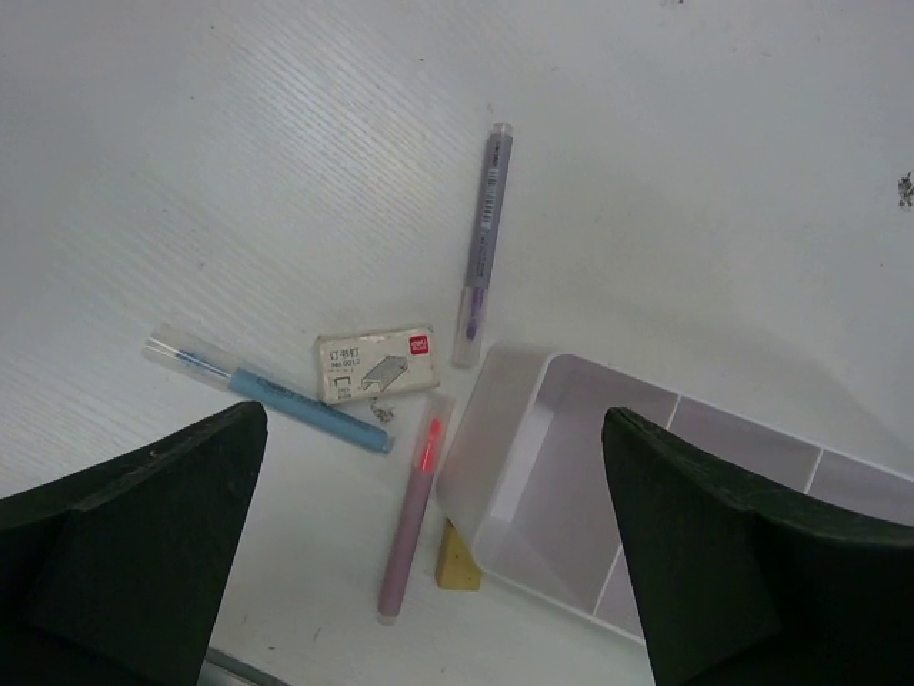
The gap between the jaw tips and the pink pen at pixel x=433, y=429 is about 0.130 m.
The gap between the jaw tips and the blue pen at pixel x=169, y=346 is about 0.155 m.
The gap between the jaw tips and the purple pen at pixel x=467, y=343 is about 0.134 m.
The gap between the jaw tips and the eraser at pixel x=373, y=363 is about 0.110 m.
